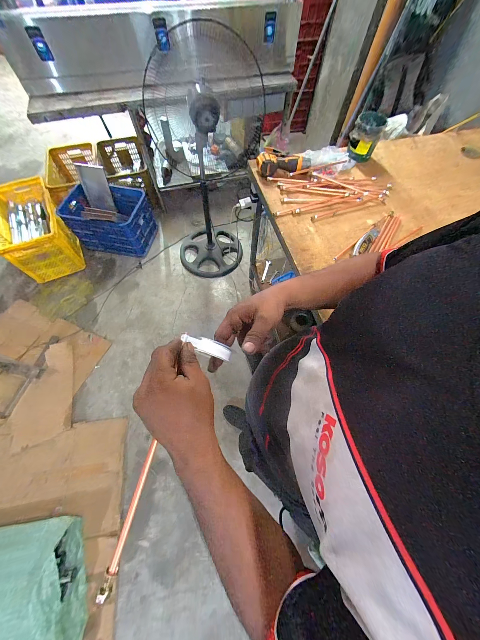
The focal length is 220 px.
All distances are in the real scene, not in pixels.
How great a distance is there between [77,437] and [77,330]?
0.637m

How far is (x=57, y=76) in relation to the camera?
121.6 centimetres

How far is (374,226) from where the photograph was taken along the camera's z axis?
30.82 inches

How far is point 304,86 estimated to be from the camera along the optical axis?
198.4cm

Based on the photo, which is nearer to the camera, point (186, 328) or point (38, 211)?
point (186, 328)

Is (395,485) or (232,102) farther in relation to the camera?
(232,102)

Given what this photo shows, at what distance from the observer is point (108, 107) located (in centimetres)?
127.3

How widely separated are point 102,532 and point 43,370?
0.894 meters

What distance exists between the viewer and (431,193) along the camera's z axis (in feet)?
2.803

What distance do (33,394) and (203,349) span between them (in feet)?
4.884

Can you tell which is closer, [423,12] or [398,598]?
[398,598]

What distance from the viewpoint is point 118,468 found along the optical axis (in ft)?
3.753

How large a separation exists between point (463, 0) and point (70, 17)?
5.913ft

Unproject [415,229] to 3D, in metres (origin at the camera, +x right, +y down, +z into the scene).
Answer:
(0.587, -0.303, 0.746)

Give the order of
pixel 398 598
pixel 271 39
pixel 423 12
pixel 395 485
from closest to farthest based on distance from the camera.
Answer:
1. pixel 398 598
2. pixel 395 485
3. pixel 423 12
4. pixel 271 39

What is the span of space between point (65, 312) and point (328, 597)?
178.3cm

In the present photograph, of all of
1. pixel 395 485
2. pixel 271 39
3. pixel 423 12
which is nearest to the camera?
pixel 395 485

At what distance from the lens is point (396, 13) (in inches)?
55.34

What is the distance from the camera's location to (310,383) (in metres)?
0.244

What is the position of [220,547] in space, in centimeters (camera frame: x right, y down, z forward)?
(-1.9, 22.7, 22.2)

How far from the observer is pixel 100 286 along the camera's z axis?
155.4 centimetres

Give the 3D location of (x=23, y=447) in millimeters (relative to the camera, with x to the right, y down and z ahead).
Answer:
(-1102, 648, 1135)

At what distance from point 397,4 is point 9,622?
3623mm
